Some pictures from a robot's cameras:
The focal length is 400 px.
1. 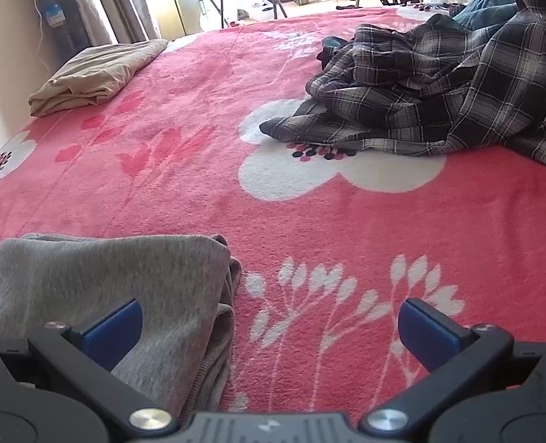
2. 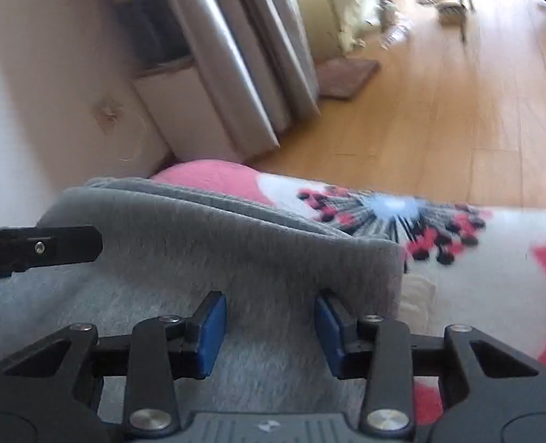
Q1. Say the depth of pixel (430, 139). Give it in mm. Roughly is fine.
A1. 1029 mm

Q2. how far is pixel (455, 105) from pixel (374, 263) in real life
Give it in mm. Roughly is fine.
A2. 1168 mm

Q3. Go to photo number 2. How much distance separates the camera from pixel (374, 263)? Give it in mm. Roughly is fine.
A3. 123 mm

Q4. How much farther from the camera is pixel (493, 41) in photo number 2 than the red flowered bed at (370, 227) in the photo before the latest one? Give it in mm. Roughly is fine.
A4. 1016 mm

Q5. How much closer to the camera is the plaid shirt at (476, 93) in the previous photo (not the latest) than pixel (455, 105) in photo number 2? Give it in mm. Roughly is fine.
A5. 759 mm

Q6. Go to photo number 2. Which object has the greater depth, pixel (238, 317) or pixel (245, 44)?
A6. Pixel (245, 44)

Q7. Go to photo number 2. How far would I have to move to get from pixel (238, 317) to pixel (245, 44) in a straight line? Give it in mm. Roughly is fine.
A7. 983 mm

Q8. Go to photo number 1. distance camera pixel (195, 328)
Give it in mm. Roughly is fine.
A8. 193 mm

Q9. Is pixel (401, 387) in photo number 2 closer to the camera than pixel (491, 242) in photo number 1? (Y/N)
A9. Y

